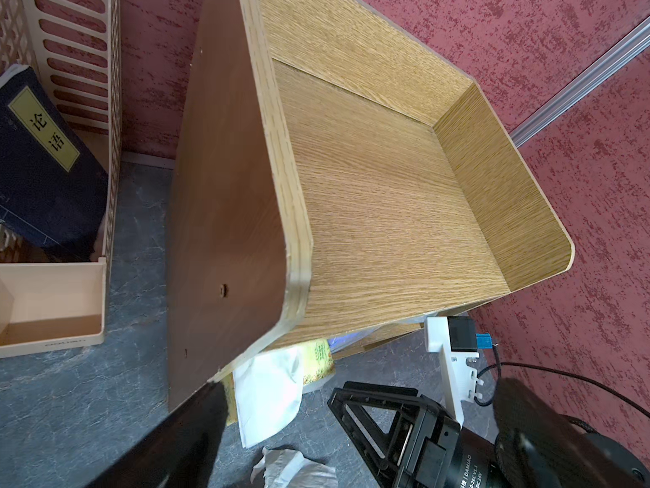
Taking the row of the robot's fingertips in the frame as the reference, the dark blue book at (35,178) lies above it.
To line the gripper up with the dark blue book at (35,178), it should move 34.9 cm to the left and 0.0 cm up.
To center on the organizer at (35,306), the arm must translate left.
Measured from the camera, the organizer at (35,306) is 32.6 cm away.
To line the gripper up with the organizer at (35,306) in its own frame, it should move 37.6 cm to the left and 13.0 cm down.
